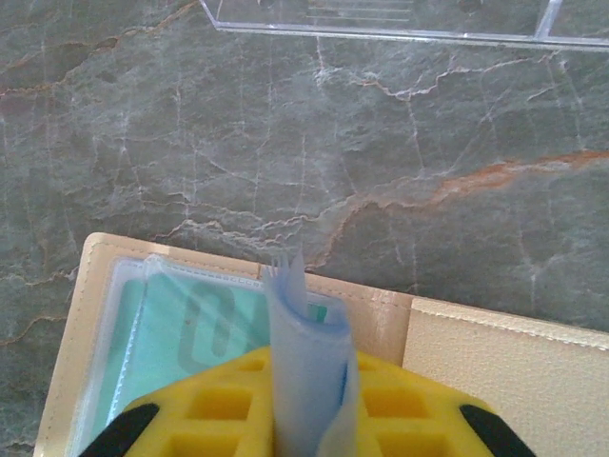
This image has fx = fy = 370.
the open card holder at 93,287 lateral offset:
73 millimetres left
